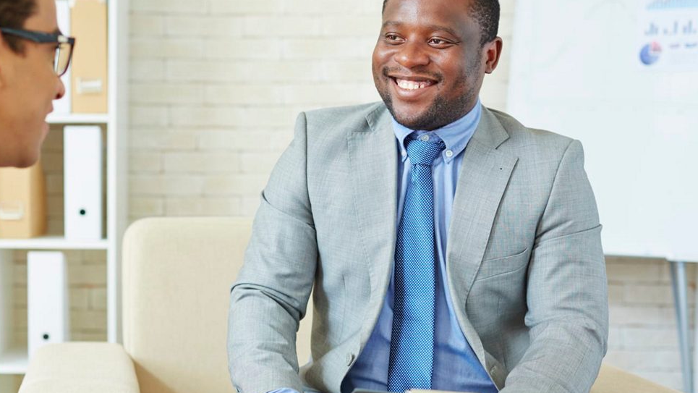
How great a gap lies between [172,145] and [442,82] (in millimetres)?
1711

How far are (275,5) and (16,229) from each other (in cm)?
117

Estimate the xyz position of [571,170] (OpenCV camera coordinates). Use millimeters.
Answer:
(416, -49, 1727)

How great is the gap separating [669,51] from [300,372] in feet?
5.88

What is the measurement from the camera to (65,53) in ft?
3.74

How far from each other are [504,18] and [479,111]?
1.59 m

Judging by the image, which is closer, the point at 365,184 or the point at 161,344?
the point at 365,184

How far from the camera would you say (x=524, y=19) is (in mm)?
3117

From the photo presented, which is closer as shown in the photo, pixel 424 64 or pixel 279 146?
pixel 424 64

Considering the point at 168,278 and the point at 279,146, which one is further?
the point at 279,146

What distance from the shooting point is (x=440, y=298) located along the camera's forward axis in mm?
1695

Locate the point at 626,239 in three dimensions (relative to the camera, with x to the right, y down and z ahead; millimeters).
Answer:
(899, 138, 3006)

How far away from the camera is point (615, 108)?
300 centimetres

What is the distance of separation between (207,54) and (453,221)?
1.76m

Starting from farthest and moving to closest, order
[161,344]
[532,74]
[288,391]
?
[532,74] → [161,344] → [288,391]

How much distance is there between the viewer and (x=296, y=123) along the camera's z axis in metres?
1.86

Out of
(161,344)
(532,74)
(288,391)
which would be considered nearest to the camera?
(288,391)

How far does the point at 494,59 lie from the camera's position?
1826mm

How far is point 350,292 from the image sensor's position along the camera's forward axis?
1720 mm

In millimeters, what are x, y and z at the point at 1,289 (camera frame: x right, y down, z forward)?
(-1154, 310, 2981)

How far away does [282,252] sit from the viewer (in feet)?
5.71

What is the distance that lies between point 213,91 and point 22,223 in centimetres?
81

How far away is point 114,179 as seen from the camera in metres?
2.90
